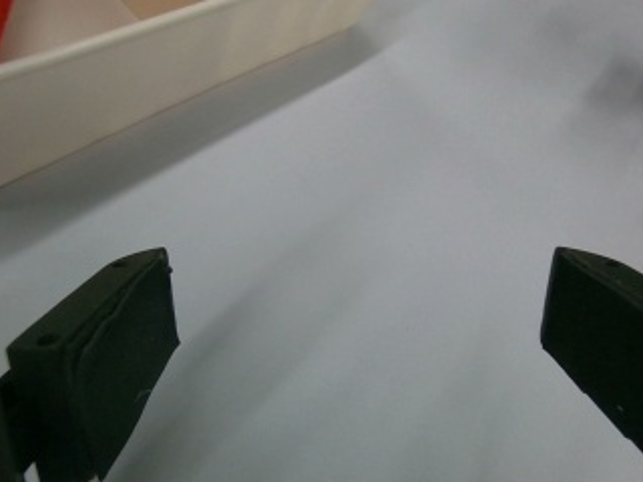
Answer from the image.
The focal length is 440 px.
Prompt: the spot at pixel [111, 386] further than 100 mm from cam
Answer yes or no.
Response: No

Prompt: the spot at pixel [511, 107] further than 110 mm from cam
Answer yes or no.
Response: Yes

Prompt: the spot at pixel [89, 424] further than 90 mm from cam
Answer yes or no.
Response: No

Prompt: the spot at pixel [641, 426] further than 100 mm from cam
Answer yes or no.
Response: No

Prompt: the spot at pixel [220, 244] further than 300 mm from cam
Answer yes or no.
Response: No

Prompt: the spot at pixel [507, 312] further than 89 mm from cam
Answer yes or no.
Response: Yes

